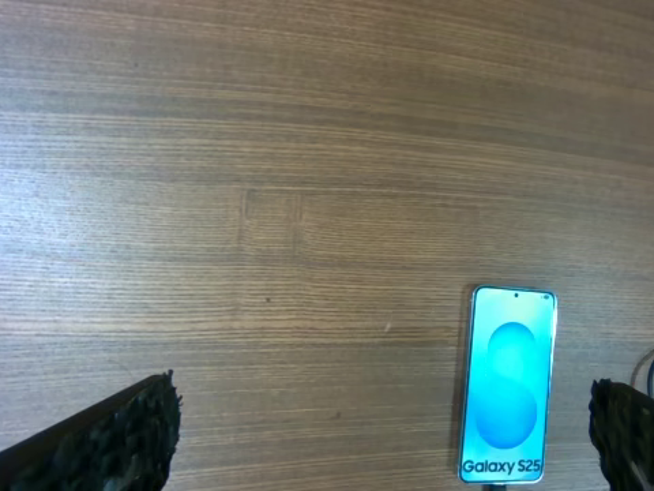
To line the gripper up with the phone at pixel (511, 333), it needs to move 9 cm to the right.
The forward offset of the phone at pixel (511, 333) from the gripper's fingertips along the approach axis is 20 cm.
